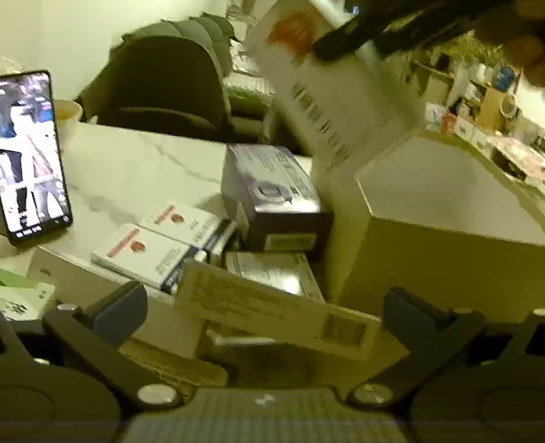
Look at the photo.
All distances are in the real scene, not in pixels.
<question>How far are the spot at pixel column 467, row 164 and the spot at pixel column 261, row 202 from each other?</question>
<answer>About 34.9 cm.</answer>
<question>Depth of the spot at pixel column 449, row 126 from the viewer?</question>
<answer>Looks like 338.0 cm.</answer>
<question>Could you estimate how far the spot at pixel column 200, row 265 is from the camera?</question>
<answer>20.4 cm from the camera.</answer>
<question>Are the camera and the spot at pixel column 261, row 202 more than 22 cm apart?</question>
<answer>Yes</answer>
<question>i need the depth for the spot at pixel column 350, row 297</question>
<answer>I'd estimate 29.1 cm.</answer>
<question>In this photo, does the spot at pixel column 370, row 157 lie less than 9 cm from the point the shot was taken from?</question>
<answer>No</answer>
